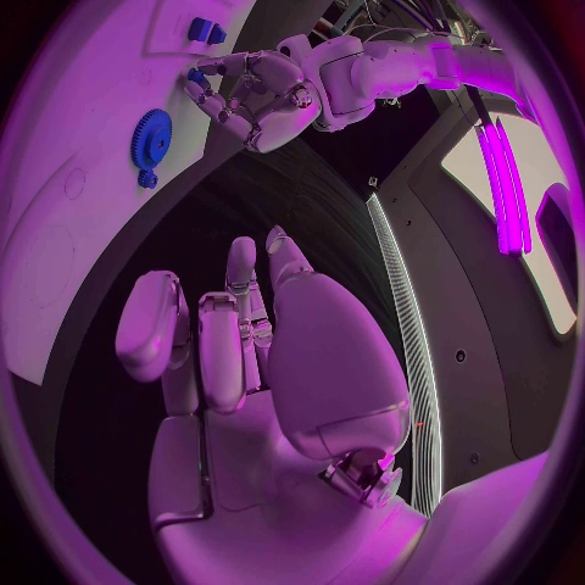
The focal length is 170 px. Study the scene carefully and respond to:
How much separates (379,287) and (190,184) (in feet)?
6.102

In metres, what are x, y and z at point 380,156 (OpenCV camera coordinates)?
(1.588, -1.870, 2.172)

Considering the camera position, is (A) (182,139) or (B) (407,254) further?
(B) (407,254)

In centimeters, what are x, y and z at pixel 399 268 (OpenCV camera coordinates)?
(147.6, -25.3, 187.9)

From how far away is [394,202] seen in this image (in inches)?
85.92

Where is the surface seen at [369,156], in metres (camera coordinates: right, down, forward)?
(1.387, -1.853, 2.214)

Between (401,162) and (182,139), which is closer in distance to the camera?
(182,139)

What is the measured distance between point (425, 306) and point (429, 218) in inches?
37.40

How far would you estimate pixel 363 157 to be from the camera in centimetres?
224.6

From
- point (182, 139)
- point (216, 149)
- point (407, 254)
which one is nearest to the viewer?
point (182, 139)

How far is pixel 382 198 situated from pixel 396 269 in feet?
4.139

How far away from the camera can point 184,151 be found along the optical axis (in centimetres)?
19.9

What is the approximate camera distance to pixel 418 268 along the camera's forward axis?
1615 millimetres

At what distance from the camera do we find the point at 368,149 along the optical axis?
2132 mm

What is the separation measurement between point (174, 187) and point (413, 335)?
2.082 m

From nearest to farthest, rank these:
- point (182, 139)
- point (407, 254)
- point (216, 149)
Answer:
point (182, 139)
point (216, 149)
point (407, 254)

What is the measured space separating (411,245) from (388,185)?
118.8cm

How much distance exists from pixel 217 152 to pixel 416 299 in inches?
82.81

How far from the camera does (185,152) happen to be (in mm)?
204

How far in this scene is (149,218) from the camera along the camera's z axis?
198mm

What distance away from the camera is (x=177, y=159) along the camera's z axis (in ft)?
0.628

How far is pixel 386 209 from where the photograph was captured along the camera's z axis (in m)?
2.315
